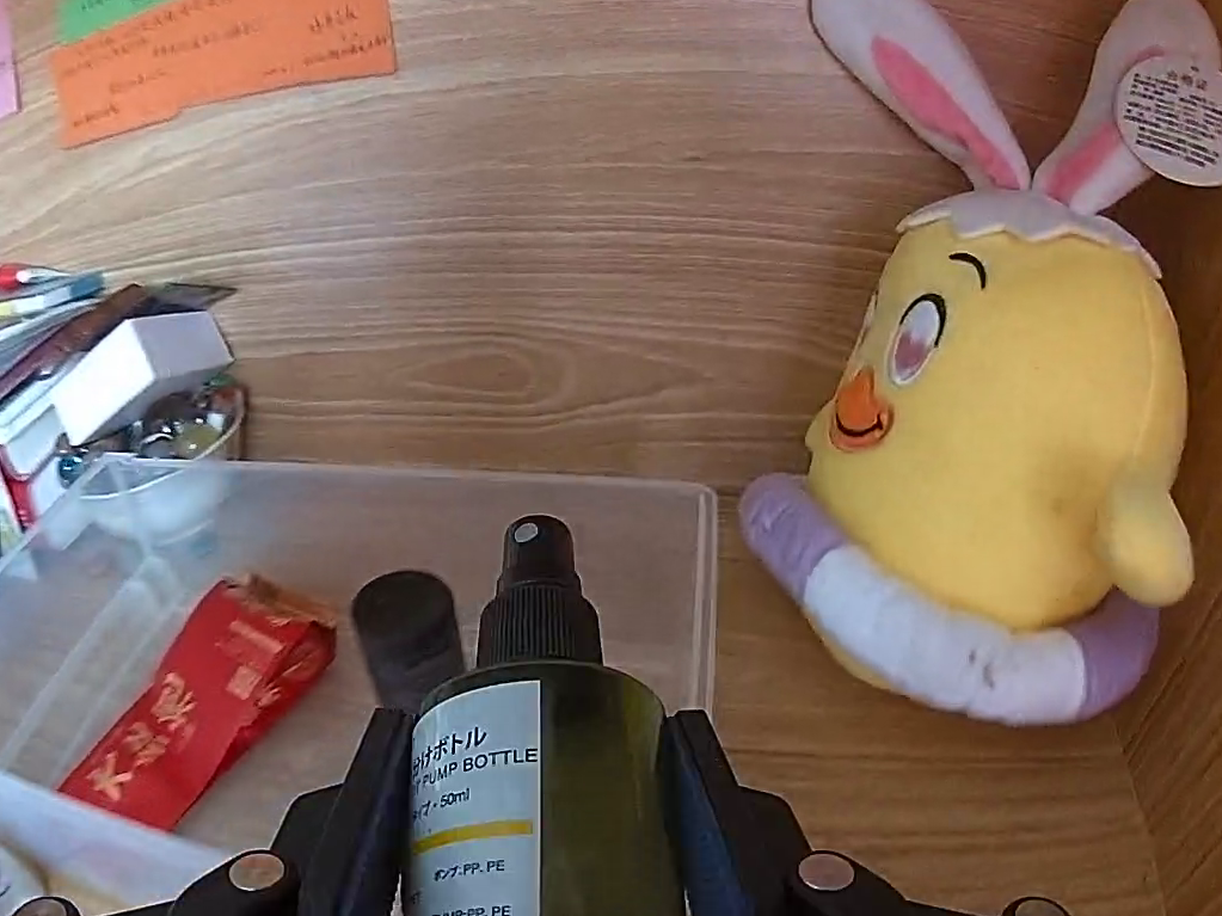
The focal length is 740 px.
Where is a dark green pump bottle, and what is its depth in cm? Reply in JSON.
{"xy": [544, 909], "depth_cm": 7.9}
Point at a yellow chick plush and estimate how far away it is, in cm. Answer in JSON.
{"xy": [981, 542], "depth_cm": 17.8}
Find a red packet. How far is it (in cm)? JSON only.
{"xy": [251, 645], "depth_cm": 26.2}
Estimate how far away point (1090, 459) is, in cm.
15.4
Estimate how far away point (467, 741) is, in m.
0.096
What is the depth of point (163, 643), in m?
0.305
